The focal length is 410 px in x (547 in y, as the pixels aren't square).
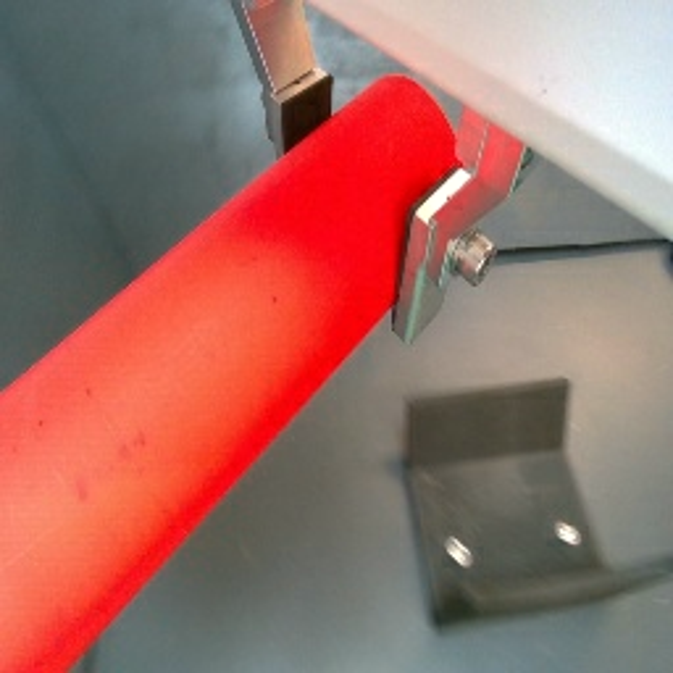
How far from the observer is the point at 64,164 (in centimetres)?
32.7

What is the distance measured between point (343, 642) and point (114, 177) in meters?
0.32

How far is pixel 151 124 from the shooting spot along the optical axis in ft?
1.10

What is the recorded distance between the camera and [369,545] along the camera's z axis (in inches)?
10.80

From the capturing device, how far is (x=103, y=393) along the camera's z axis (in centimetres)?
9.8

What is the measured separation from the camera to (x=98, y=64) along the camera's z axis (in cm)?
32.6

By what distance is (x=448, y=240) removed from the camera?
0.12 metres

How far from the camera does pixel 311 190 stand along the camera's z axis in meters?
0.12

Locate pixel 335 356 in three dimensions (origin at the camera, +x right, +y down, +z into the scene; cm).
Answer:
(0.2, 0.4, 12.6)

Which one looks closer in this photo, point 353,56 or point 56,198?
point 56,198

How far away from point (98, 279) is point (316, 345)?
0.27 m

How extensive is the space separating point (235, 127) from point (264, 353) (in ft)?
0.91

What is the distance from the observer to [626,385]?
0.33 m

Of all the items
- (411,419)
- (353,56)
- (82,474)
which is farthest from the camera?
(353,56)

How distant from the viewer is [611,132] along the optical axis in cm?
5.5

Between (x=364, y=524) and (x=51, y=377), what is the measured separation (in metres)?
0.22

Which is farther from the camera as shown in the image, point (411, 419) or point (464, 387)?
point (464, 387)

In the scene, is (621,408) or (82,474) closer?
(82,474)

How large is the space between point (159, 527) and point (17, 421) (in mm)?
37

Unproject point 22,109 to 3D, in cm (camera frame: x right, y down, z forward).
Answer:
(-23.5, -13.3, 31.3)

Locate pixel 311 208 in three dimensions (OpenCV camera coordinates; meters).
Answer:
(-0.005, -0.028, 0.119)

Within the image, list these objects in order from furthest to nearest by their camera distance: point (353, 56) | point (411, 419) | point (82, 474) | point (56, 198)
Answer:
point (353, 56), point (56, 198), point (411, 419), point (82, 474)

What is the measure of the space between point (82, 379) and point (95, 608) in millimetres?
42
